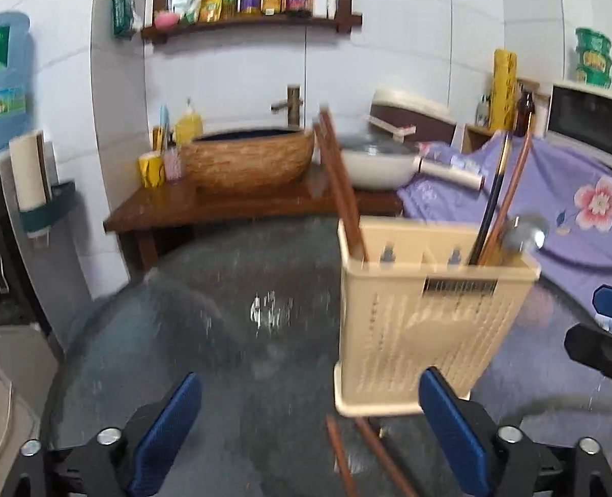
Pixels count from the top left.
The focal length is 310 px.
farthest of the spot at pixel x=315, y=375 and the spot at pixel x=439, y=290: The spot at pixel x=315, y=375.
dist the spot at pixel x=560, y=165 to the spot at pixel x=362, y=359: 36.9 inches.
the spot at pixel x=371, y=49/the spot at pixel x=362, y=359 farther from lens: The spot at pixel x=371, y=49.
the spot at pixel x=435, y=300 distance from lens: 7.2 inches.
